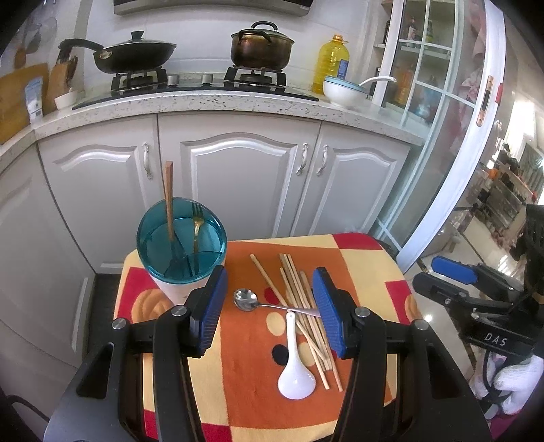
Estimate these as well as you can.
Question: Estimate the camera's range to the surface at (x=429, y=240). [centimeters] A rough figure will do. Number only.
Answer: 66

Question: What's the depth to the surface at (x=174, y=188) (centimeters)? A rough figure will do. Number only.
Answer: 57

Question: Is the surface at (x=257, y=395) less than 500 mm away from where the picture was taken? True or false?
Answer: true

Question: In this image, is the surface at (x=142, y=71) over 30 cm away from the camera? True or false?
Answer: true

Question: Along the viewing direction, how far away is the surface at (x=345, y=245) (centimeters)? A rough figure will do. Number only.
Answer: 47

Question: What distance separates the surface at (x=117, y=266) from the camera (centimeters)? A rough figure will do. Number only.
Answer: 72

